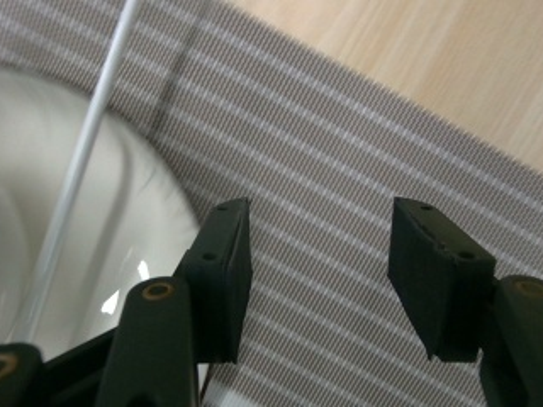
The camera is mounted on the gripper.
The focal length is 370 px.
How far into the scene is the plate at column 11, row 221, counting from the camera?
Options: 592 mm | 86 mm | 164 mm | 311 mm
164 mm

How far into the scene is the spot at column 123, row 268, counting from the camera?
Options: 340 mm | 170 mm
170 mm

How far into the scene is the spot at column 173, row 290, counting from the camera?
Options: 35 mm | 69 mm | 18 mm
69 mm

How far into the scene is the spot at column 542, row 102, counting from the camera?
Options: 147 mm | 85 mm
147 mm

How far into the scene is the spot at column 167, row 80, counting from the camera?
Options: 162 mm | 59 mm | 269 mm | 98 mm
162 mm

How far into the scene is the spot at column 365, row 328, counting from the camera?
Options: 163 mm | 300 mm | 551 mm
163 mm

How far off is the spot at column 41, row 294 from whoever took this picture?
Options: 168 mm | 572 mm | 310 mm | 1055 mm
168 mm

